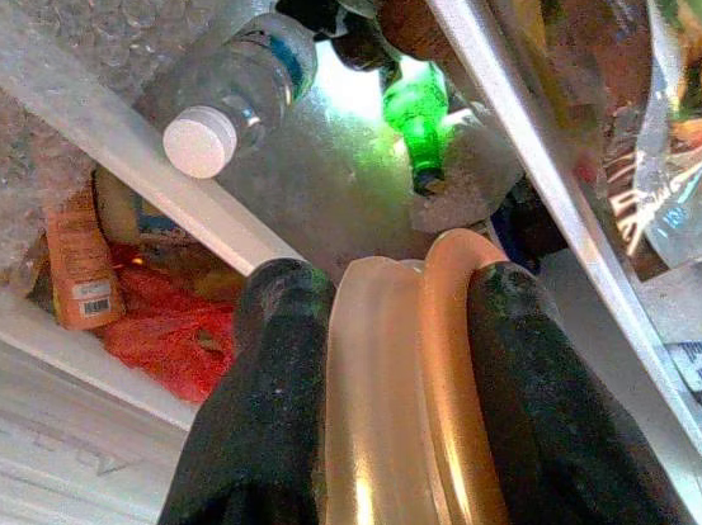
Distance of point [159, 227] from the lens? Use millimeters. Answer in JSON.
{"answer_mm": 415}
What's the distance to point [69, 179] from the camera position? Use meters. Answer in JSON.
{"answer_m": 0.217}
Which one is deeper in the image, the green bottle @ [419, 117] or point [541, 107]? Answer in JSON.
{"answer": "green bottle @ [419, 117]"}
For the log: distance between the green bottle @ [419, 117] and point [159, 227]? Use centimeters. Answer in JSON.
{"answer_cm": 26.0}
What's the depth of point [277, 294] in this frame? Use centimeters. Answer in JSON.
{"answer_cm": 8.8}
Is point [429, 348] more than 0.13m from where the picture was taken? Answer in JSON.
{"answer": false}
